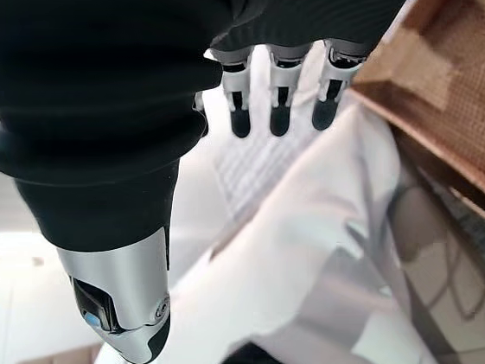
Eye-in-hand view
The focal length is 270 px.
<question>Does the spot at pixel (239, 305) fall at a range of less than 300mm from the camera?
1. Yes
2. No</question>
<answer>2. No</answer>
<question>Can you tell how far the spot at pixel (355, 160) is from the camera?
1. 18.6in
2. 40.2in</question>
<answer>1. 18.6in</answer>
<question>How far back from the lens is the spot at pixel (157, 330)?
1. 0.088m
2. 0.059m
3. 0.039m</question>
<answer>1. 0.088m</answer>
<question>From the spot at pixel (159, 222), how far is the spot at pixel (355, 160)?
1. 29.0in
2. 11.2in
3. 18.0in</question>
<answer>3. 18.0in</answer>
